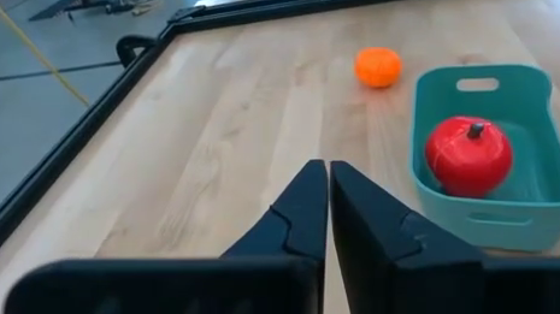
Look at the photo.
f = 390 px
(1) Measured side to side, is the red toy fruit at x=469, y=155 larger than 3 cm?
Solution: yes
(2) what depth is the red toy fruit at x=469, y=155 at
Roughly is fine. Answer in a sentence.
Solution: Seen from the camera, the red toy fruit at x=469, y=155 lies at a depth of 26 cm.
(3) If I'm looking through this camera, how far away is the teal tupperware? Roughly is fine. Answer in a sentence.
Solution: From the viewpoint of this photo, the teal tupperware is 23 cm away.
